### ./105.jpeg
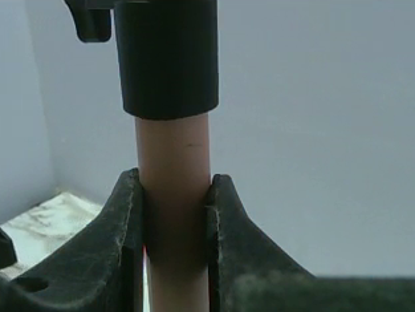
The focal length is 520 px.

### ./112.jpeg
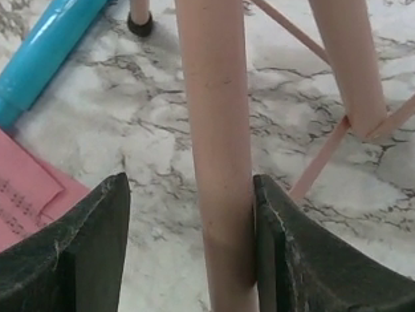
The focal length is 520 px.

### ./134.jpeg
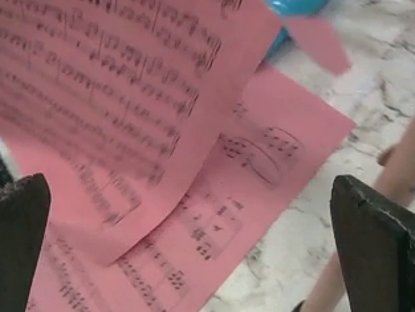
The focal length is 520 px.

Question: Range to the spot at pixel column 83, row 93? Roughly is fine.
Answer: approx. 311 millimeters

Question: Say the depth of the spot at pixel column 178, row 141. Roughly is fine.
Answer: approx. 304 millimeters

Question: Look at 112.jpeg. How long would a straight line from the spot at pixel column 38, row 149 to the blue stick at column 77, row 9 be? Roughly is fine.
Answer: approx. 110 millimeters

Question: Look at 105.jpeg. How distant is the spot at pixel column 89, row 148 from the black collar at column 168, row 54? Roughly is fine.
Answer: approx. 803 millimeters

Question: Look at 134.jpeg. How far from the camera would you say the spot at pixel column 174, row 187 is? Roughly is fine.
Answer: approx. 341 millimeters

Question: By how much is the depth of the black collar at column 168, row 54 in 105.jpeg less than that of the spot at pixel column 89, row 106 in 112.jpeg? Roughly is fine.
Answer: 272 millimeters

